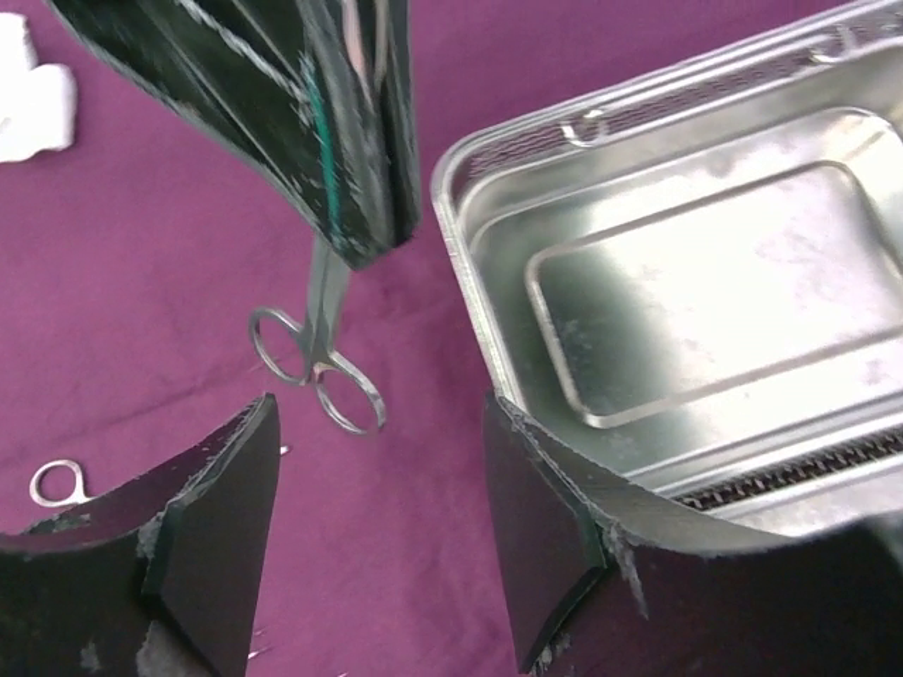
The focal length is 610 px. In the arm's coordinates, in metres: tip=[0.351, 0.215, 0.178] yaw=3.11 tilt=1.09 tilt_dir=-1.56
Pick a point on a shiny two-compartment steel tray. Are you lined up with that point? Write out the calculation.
Shiny two-compartment steel tray: pixel (716, 226)
Where the gripper would land if it went straight down: (408, 438)
Error right in the picture ≈ 0.157 m
Error up in the picture ≈ 0.105 m
Picture right, in the arm's axes = (cos(yaw), sin(yaw)) = (cos(3.11), sin(3.11)) = (-1.000, 0.032)
Picture up, in the arm's axes = (-sin(yaw), cos(yaw)) = (-0.032, -1.000)
Move = error right × picture right + error up × picture up = 0.157 × (-1.000, 0.032) + 0.105 × (-0.032, -1.000) = (-0.160, -0.100) m
Goal = tip + move = (0.351, 0.215) + (-0.160, -0.100) = (0.191, 0.115) m
Distance to move = √((-0.160)² + (-0.100)²) = 0.189 m
Lined up (within 0.02 m)? 0.189 ≥ 0.02, so no
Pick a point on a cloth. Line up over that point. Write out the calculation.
Cloth: pixel (47, 288)
Where the gripper would land if it went straight down: (408, 438)
Error right in the picture ≈ -0.206 m
Error up in the picture ≈ 0.084 m
Picture right, in the arm's axes = (cos(yaw), sin(yaw)) = (cos(3.11), sin(3.11)) = (-1.000, 0.032)
Picture up, in the arm's axes = (-sin(yaw), cos(yaw)) = (-0.032, -1.000)
Move = error right × picture right + error up × picture up = -0.206 × (-1.000, 0.032) + 0.084 × (-0.032, -1.000) = (0.203, -0.091) m
Goal = tip + move = (0.351, 0.215) + (0.203, -0.091) = (0.554, 0.124) m
Distance to move = √(0.203² + (-0.091)²) = 0.222 m
Lined up already (within 0.02 m)? 0.222 ≥ 0.02, so no
